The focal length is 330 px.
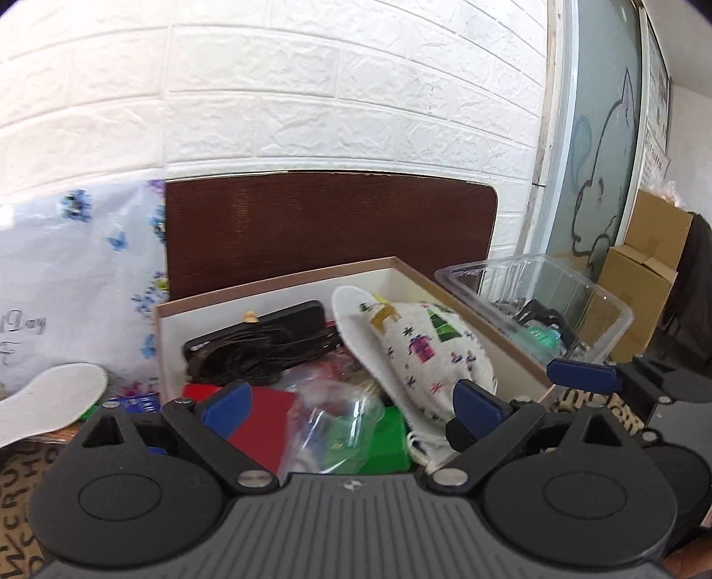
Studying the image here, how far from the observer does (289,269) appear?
371 millimetres

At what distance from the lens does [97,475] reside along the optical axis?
47mm

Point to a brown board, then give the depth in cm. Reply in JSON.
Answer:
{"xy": [329, 223], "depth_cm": 37.1}

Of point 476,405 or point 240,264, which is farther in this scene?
point 240,264

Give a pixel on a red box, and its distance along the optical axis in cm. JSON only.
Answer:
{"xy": [263, 414], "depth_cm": 23.6}

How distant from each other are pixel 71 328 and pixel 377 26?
1.649 ft

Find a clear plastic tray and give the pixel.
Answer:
(534, 290)

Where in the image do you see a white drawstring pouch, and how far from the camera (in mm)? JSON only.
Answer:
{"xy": [423, 352], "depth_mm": 249}

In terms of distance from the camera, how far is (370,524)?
4.7cm

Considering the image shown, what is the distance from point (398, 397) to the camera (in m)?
0.257

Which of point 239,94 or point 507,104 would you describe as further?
point 507,104

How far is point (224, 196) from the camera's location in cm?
29.8

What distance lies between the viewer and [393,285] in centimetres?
43.3

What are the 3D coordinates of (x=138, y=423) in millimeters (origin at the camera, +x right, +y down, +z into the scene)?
(-60, 34, 74)

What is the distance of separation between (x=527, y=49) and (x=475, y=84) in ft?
0.687

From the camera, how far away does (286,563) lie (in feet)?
0.121

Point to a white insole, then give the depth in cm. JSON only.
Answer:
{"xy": [352, 312], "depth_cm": 31.6}

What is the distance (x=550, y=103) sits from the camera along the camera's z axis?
51.8cm

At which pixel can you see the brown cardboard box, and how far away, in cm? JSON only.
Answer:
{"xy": [276, 285], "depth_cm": 36.0}

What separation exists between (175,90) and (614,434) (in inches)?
15.41

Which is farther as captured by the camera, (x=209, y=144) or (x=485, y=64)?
(x=485, y=64)

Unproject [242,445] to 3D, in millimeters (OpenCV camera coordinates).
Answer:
(-79, 103, 214)

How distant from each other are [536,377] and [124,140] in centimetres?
45.8
